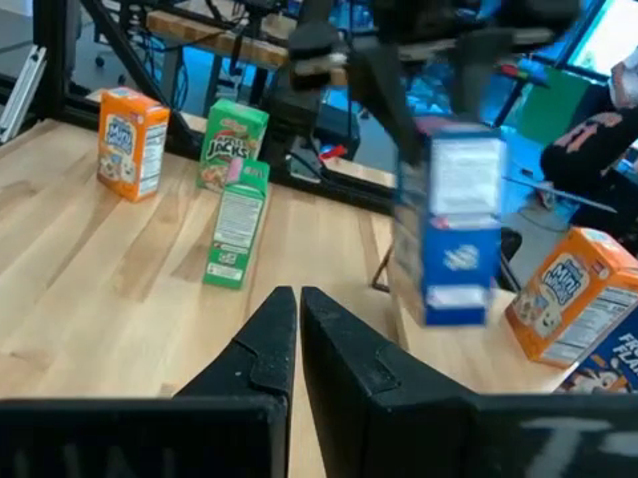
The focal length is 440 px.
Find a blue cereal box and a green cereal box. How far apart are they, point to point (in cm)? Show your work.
Blue cereal box: at (445, 264), depth: about 26.2 cm
Green cereal box: at (235, 128), depth: about 57.7 cm
Offset across the image: about 22.0 cm
Depth offset = 57.7 - 26.2 = 31.5 cm
Distance = sqrt(offset across the image^2 + depth offset^2) = sqrt(22.0^2 + 31.5^2) = 38.4 cm
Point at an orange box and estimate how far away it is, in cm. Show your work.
Pixel: (590, 283)
Edges: (522, 348), (622, 249)
Size in the image = sqrt((622 - 522)^2 + (348 - 249)^2) = 141 px
Physical size: about 12.9 cm
Distance from the camera = focal length * physical size / size in the image = 440 * 12.9 / 141 = 40.3 cm
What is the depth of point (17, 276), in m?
0.405
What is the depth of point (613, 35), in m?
3.862
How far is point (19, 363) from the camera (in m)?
0.334
